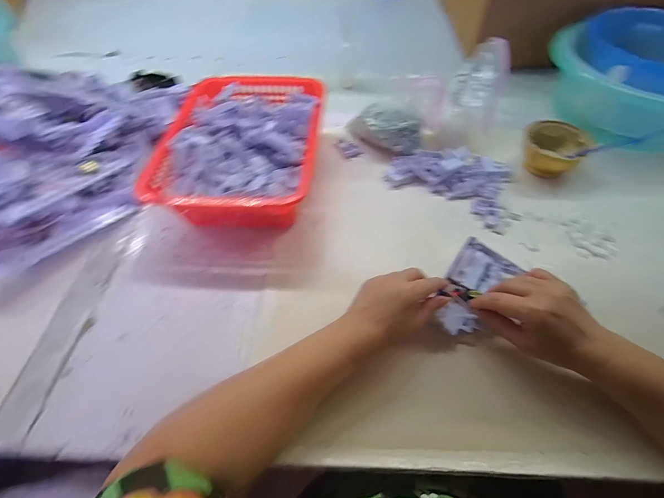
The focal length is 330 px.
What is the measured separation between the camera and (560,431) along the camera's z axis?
1.074 feet

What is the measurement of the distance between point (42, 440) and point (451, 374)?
431mm

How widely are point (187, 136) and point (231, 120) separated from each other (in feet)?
0.248

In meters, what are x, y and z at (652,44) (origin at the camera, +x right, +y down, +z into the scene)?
(0.654, -0.417, 0.635)

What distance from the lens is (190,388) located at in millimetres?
380

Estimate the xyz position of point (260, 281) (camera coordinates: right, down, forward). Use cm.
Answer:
(-9.5, 4.3, 45.0)

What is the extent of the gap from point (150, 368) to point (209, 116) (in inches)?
14.96

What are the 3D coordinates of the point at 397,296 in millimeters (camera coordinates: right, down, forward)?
(66, 48, 330)

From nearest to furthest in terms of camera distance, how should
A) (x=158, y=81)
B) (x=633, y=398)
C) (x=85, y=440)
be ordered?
1. (x=633, y=398)
2. (x=85, y=440)
3. (x=158, y=81)

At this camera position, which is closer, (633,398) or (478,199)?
(633,398)

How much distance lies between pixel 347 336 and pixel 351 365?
0.097 ft

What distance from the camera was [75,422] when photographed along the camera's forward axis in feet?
1.184

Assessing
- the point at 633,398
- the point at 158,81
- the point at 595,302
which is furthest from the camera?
the point at 158,81

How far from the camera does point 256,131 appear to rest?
20.95 inches

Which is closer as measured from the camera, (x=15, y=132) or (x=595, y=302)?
(x=595, y=302)

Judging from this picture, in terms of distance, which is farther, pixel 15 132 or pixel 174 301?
pixel 15 132

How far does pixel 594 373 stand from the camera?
303 millimetres

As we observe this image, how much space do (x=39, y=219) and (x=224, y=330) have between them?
1.029ft

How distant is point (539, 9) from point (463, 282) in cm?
116.6

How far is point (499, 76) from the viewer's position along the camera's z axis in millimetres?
590

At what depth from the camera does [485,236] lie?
0.477 m

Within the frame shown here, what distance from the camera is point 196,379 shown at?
0.386 metres

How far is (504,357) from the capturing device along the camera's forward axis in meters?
0.369
